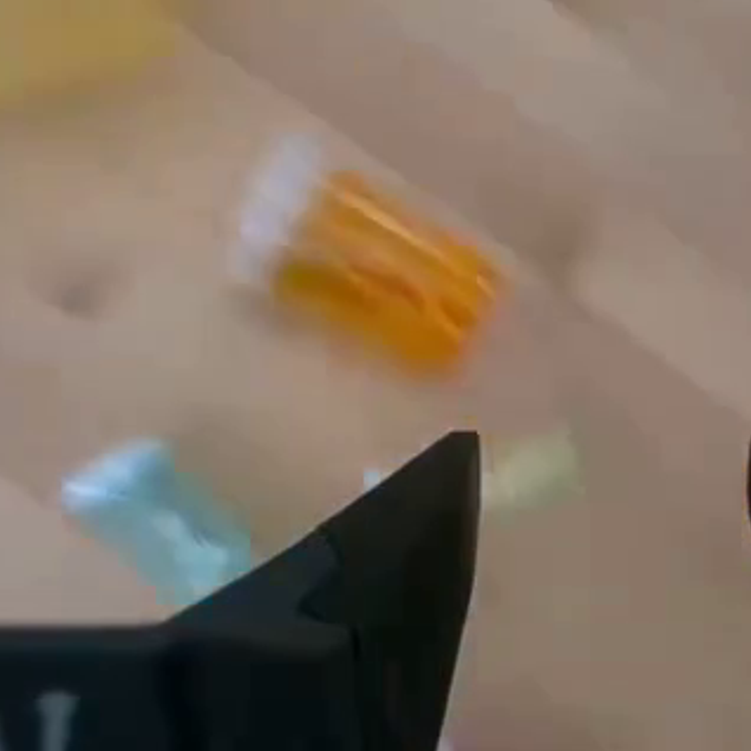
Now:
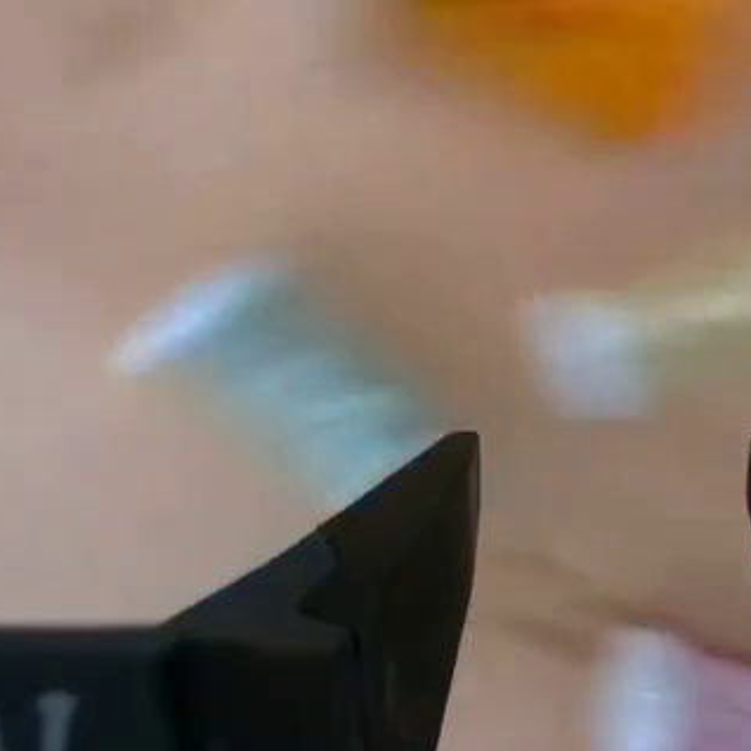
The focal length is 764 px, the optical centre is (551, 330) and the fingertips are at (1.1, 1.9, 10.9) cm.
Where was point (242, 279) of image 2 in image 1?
[149, 450]
